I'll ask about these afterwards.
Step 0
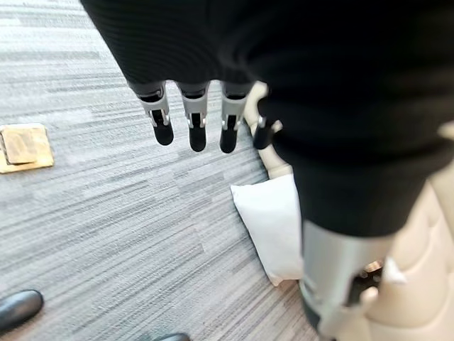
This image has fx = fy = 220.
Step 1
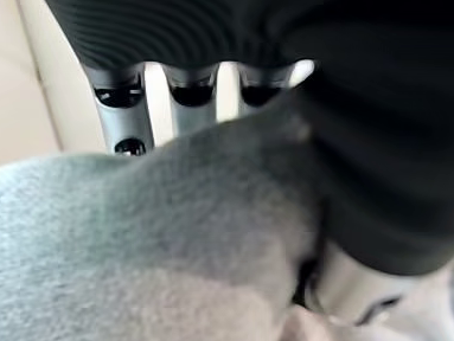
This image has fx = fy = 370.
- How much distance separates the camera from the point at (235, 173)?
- 8.6 cm or so.
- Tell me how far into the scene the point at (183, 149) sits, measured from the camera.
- Roughly 9.0 cm from the viewpoint.
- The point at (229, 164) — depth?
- About 8.7 cm.
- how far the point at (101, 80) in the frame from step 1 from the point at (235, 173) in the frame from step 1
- Around 5.1 cm.
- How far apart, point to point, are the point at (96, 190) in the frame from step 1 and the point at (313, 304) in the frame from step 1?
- About 6.1 cm, straight-line.
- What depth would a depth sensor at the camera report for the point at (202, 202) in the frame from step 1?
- It's about 8.5 cm away.
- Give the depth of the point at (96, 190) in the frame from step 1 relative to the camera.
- 8.8 cm or so.
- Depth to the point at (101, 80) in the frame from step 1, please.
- That's 11.2 cm.
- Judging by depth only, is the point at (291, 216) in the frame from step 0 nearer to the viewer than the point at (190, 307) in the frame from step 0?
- no
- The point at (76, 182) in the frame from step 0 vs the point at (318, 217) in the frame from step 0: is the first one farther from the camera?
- yes
